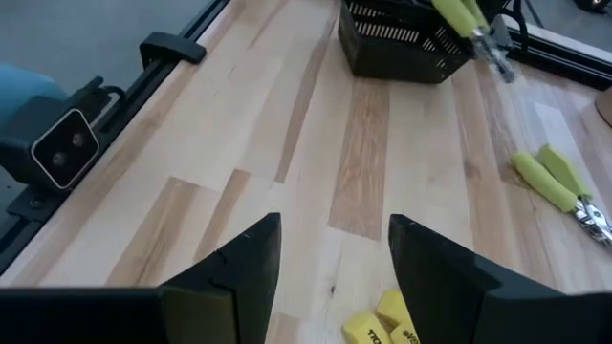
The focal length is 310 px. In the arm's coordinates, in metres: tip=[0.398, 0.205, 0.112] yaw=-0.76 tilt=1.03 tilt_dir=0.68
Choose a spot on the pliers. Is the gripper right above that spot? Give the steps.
Pliers: at (553, 177)
Going straight down, the gripper lands at: (281, 313)
Error right in the picture ≈ 0.284 m
Error up in the picture ≈ 0.148 m
Picture right, in the arm's axes = (cos(yaw), sin(yaw)) = (cos(-0.76), sin(-0.76)) = (0.725, -0.689)
Picture up, in the arm's axes = (-sin(yaw), cos(yaw)) = (0.689, 0.725)
Move = error right * picture right + error up * picture up = 0.284 * (0.725, -0.689) + 0.148 * (0.689, 0.725) = (0.308, -0.088) m
Target = tip + move = (0.398, 0.205) + (0.308, -0.088) = (0.706, 0.117) m
Distance to move = sqrt(0.308^2 + (-0.088)^2) = 0.320 m
Lined up (within 0.02 m)? 0.320 >= 0.02, so no
